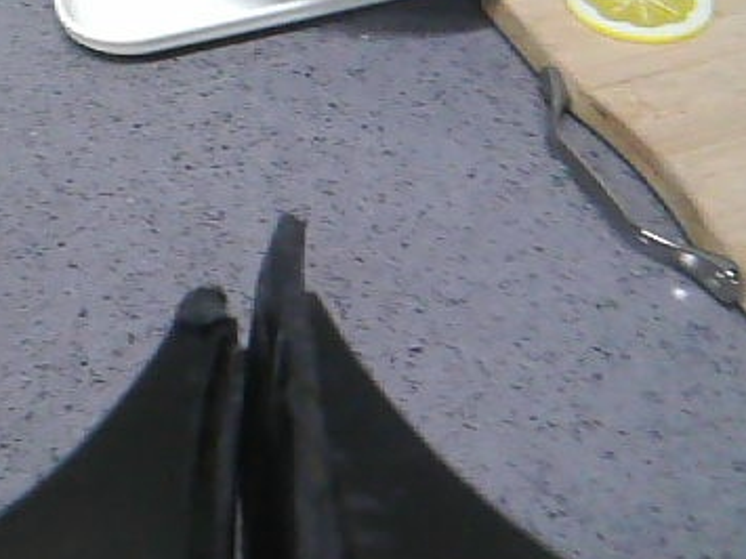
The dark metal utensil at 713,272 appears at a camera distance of 13.1 inches.
